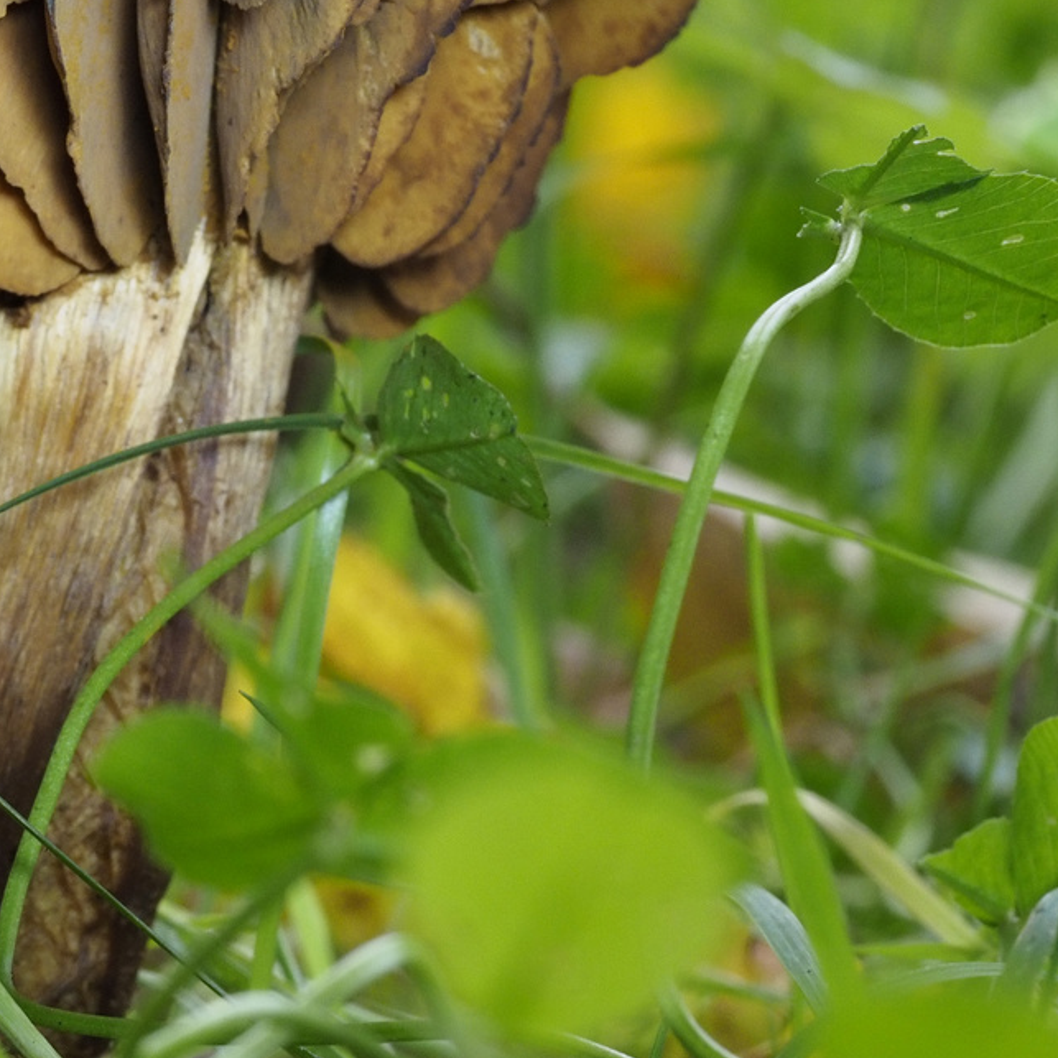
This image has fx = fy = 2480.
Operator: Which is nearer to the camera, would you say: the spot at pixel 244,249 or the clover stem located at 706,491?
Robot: The clover stem located at 706,491
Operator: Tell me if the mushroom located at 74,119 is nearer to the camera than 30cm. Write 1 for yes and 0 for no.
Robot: 1
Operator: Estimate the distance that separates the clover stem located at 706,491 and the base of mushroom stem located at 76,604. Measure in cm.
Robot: ~4.0cm
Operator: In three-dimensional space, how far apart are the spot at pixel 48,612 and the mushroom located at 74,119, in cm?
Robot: ~3.0cm
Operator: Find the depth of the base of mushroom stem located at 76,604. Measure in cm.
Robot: ~14.8cm
